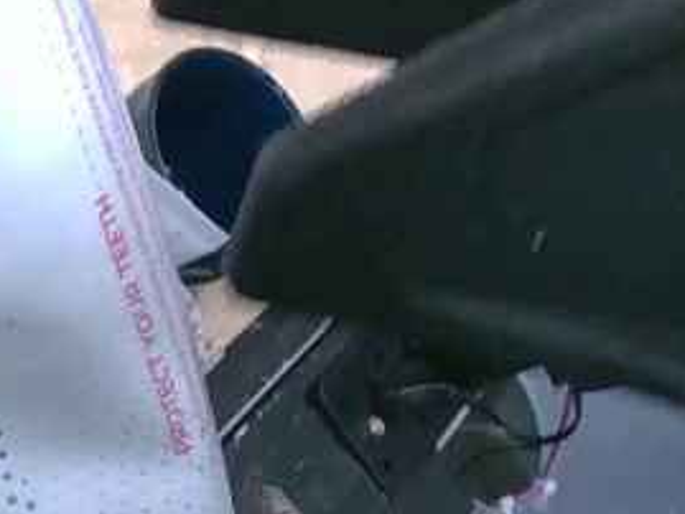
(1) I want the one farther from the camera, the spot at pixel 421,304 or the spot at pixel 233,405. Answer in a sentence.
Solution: The spot at pixel 233,405 is further away.
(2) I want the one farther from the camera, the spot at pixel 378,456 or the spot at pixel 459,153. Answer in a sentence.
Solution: The spot at pixel 378,456 is further away.
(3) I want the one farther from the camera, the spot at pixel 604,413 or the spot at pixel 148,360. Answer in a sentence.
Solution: The spot at pixel 604,413 is further away.
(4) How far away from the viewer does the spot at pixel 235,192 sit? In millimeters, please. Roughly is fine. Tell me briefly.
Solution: Roughly 494 mm.
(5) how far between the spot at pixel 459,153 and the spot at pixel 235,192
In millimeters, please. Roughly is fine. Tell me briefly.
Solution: roughly 423 mm
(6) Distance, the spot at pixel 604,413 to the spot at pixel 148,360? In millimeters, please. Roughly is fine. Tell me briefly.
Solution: Around 647 mm, point to point.
